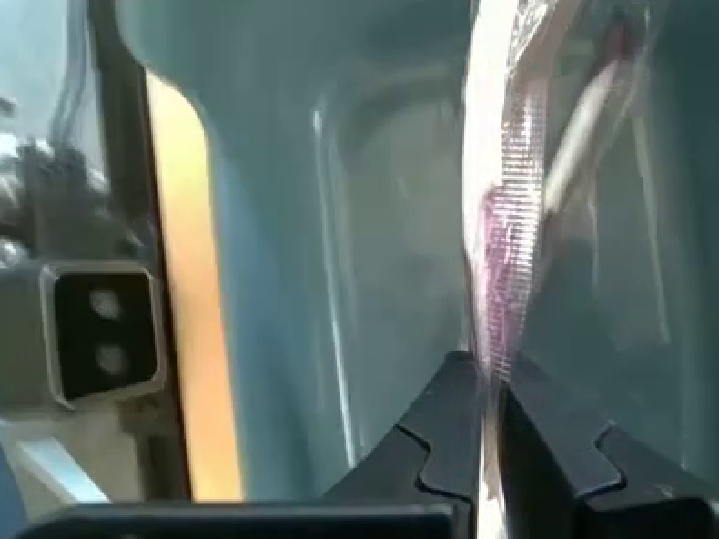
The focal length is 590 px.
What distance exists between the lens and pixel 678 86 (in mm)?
159

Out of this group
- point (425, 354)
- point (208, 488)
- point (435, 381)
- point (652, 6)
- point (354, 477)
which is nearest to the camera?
point (354, 477)

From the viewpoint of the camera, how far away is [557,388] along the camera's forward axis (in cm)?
8.3

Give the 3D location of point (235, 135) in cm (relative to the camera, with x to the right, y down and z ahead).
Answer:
(-3.4, -3.7, 17.0)

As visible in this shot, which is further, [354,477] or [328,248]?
[328,248]

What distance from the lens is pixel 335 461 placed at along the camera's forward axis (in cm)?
19.3

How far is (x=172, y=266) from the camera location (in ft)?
0.73

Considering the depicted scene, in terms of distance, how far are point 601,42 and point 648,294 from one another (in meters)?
0.08

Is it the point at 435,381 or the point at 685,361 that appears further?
the point at 685,361

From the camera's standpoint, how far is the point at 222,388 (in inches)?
8.51

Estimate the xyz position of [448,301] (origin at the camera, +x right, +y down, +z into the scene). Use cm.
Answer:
(2.9, 1.0, 18.7)

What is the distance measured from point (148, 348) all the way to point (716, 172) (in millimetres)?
184

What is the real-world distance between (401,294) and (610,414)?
75mm

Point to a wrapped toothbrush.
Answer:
(510, 183)

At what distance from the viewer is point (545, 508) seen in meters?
0.07

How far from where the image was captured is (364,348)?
0.20 m

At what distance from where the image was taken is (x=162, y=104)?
0.23m

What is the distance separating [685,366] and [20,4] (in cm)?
27.9
